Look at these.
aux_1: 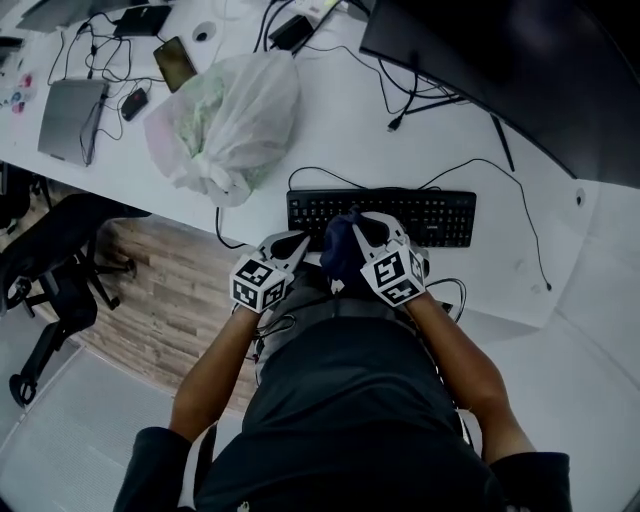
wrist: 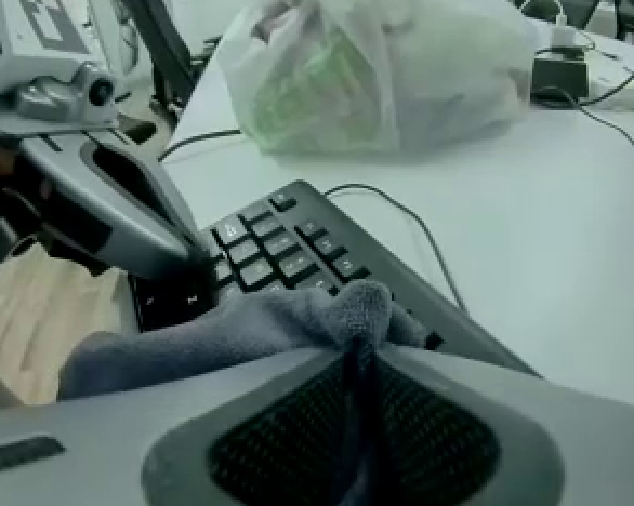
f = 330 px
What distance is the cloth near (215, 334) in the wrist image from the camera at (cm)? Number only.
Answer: 14
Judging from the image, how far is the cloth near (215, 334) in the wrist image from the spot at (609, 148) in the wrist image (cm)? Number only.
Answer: 37
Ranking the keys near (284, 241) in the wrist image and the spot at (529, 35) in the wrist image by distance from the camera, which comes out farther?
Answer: spot at (529, 35) in the wrist image
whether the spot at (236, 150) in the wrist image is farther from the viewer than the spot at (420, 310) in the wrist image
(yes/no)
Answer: yes
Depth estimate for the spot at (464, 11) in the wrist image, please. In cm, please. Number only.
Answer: 20
